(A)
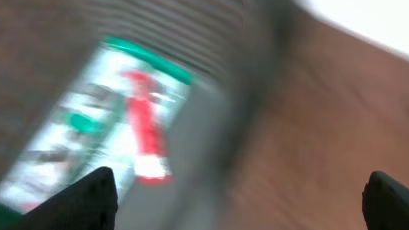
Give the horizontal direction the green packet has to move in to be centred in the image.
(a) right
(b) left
a

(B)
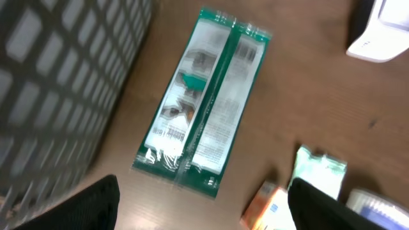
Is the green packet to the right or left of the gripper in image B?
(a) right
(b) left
a

